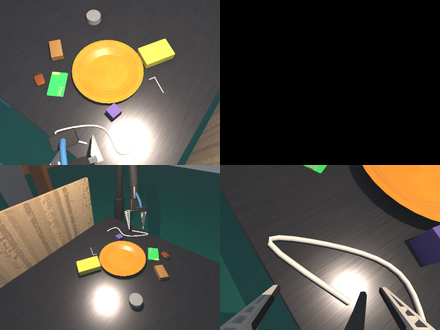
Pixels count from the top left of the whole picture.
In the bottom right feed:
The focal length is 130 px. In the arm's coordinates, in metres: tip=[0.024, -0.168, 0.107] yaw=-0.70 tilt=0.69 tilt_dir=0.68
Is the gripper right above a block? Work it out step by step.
Block: at (428, 246)
Spot straight below the gripper: (327, 289)
Gap right in the image ~ 0.107 m
Gap up in the image ~ 0.048 m
Image right, in the arm's axes = (cos(yaw), sin(yaw)) = (cos(-0.70), sin(-0.70)) = (0.765, -0.644)
Image up, in the arm's axes = (-sin(yaw), cos(yaw)) = (0.644, 0.765)
Move = gap right * image right + gap up * image up = 0.107 * (0.765, -0.644) + 0.048 * (0.644, 0.765) = (0.113, -0.032) m
Target = tip + move = (0.024, -0.168) + (0.113, -0.032) = (0.137, -0.200) m
Distance to move = sqrt(0.113**2 + (-0.032)**2) = 0.117 m
Lined up (within 0.02 m)? 0.117 >= 0.02, so no
